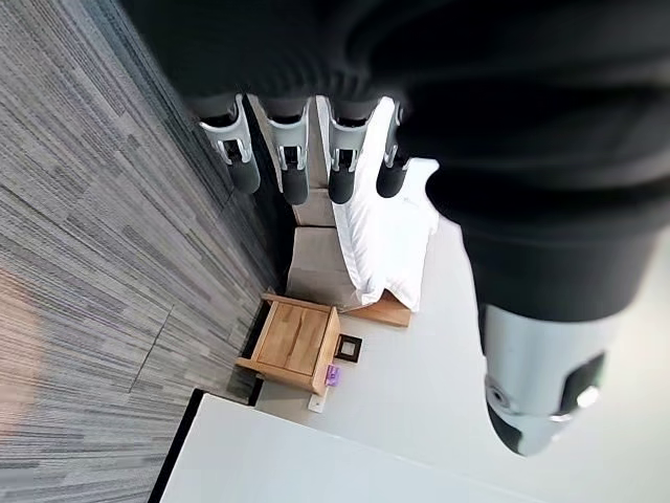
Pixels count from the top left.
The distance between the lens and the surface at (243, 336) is one hundred forty-four centimetres.
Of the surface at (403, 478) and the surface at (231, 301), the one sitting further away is the surface at (231, 301).
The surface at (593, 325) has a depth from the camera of seven centimetres.
